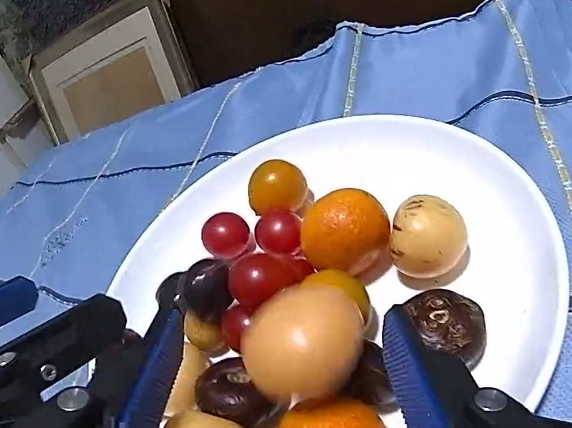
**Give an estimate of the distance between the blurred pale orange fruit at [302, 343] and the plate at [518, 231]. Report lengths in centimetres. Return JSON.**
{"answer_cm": 12.3}

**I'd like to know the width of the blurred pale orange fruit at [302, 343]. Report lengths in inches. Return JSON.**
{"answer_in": 1.7}

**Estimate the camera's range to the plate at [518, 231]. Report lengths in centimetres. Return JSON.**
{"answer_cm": 19.2}

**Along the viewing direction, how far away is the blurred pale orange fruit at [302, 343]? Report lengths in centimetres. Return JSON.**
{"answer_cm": 14.1}

